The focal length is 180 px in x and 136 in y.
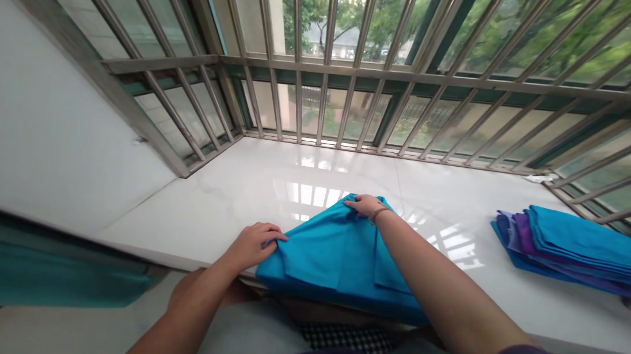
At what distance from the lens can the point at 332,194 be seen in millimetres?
1329

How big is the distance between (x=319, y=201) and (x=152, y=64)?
1320 mm

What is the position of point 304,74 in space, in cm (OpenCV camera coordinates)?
(-4.2, -51.4, 63.7)

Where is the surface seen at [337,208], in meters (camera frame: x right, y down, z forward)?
(0.071, 0.130, 0.571)

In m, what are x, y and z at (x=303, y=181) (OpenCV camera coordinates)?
(-0.083, 0.038, 1.268)

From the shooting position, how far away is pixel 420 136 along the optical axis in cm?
399.9

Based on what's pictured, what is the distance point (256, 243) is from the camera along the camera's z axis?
441 mm

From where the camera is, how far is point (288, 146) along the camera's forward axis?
93.4 cm

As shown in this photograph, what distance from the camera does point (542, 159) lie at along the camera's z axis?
2.423 feet

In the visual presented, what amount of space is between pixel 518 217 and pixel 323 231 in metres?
0.565

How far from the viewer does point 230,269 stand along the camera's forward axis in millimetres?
396

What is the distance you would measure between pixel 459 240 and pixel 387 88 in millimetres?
1982

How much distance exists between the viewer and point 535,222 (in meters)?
0.462

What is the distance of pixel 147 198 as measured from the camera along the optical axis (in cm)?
58.5

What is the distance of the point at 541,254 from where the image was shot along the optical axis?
16.89 inches
